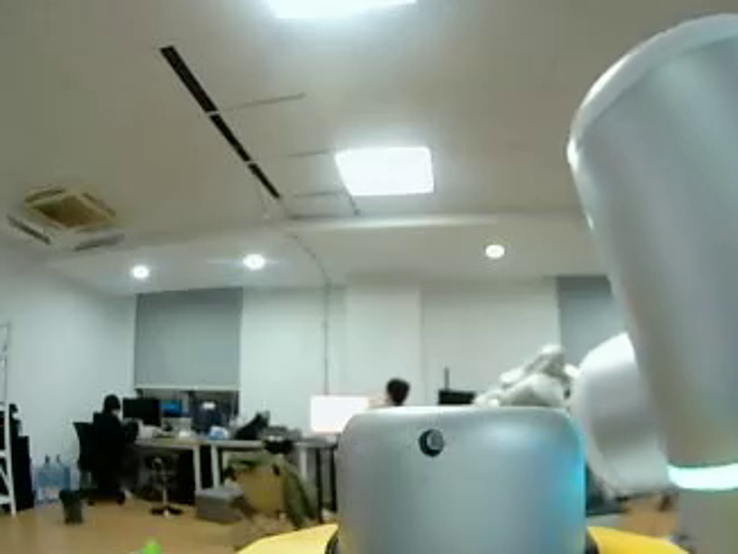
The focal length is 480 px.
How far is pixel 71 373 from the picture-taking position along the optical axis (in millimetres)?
4518

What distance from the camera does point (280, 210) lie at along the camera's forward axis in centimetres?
382.1

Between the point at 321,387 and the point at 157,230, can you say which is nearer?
the point at 157,230

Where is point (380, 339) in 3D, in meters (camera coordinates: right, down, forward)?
(0.107, 0.610, 4.705)

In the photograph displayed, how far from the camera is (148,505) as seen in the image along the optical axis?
430.4cm

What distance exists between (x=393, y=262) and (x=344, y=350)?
1.011 meters

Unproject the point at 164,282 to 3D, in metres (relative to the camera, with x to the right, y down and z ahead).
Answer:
(-2.360, 0.017, 5.182)

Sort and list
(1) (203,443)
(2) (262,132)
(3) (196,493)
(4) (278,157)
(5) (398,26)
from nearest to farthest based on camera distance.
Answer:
(5) (398,26) < (2) (262,132) < (4) (278,157) < (3) (196,493) < (1) (203,443)

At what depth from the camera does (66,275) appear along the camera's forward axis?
184.51 inches

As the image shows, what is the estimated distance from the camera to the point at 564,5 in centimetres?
167.9

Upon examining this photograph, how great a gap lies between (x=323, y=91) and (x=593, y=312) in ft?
11.517

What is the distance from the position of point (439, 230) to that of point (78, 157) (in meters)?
2.893

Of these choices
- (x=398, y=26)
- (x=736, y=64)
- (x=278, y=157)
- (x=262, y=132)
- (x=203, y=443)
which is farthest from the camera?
(x=203, y=443)

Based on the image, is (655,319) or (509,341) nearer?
(655,319)

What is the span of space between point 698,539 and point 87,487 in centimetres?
575.8

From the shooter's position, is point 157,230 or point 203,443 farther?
point 203,443

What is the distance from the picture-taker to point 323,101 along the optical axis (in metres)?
2.474

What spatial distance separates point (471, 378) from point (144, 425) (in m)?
3.679

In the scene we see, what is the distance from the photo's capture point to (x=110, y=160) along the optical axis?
2.869 metres

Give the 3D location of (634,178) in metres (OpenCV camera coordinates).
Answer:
(0.065, -0.026, 0.105)

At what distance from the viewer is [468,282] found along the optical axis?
4710 mm

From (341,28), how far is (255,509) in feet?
10.712

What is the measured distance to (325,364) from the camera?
15.655 feet
